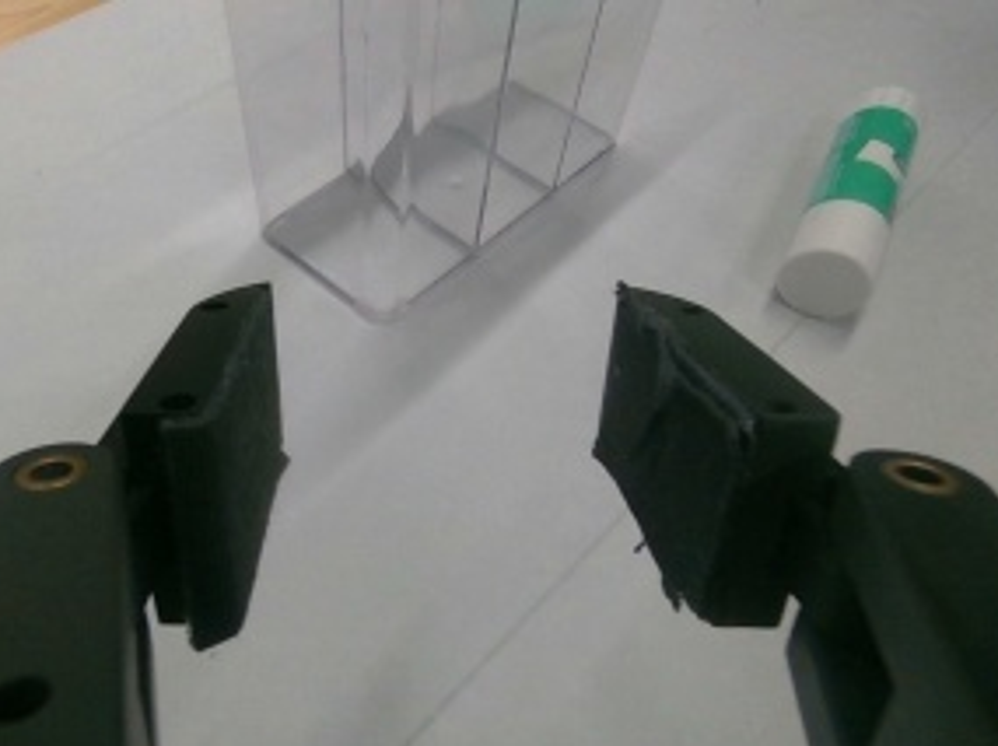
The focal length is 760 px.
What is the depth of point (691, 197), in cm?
26.2
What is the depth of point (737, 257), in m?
0.247
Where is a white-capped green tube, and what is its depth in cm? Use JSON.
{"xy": [828, 271], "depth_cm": 22.0}
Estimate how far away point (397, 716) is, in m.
0.167
